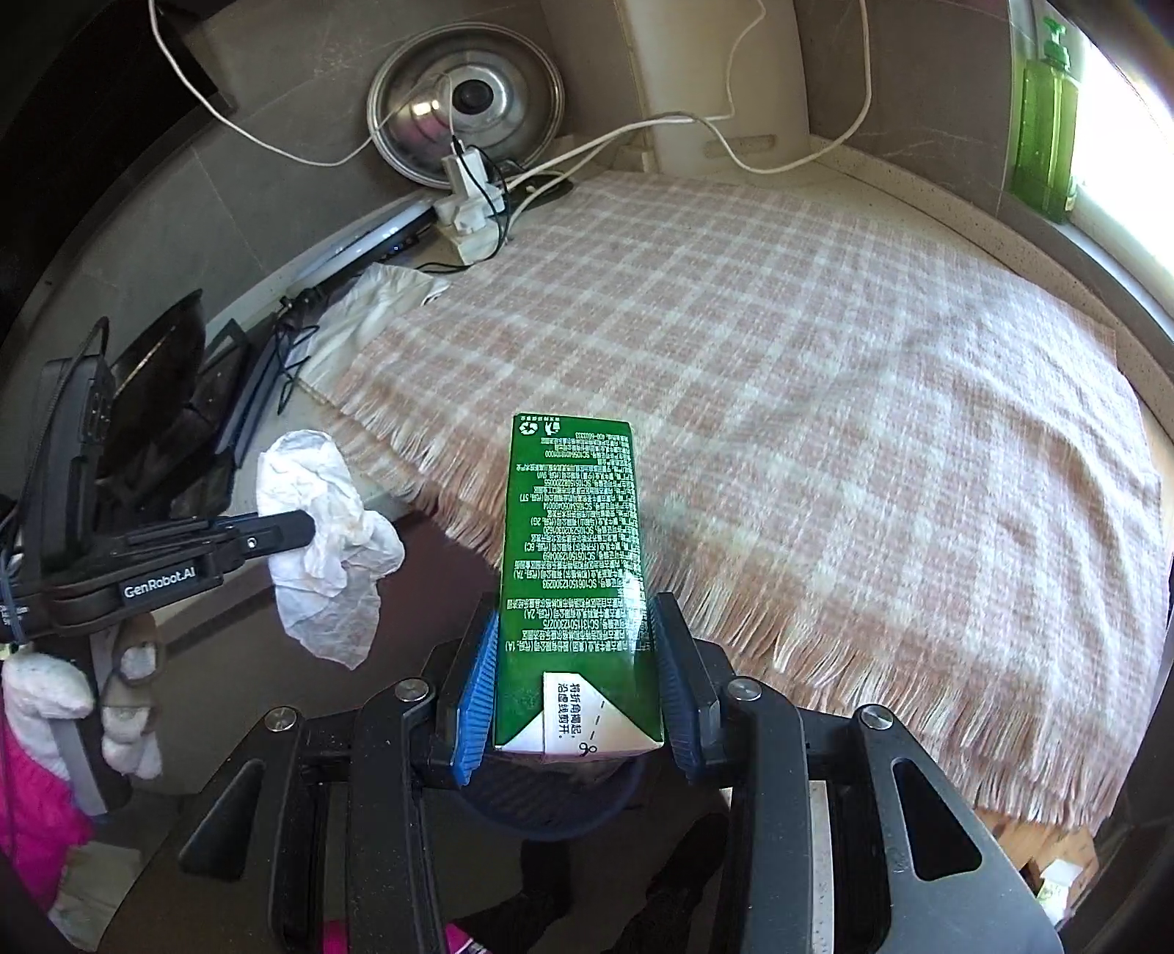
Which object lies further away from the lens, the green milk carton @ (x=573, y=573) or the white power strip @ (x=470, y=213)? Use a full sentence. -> Of the green milk carton @ (x=573, y=573) and the white power strip @ (x=470, y=213), the more remote from the camera is the white power strip.
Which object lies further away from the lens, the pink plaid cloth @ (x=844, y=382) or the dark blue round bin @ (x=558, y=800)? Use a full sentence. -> Of the pink plaid cloth @ (x=844, y=382) and the dark blue round bin @ (x=558, y=800), the more remote from the camera is the dark blue round bin.
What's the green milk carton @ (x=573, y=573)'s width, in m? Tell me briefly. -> Measured across, the green milk carton @ (x=573, y=573) comes to 0.038 m.
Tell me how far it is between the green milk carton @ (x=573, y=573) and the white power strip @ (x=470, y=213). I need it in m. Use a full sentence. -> Measured in 3D, the distance from the green milk carton @ (x=573, y=573) to the white power strip @ (x=470, y=213) is 0.459 m.
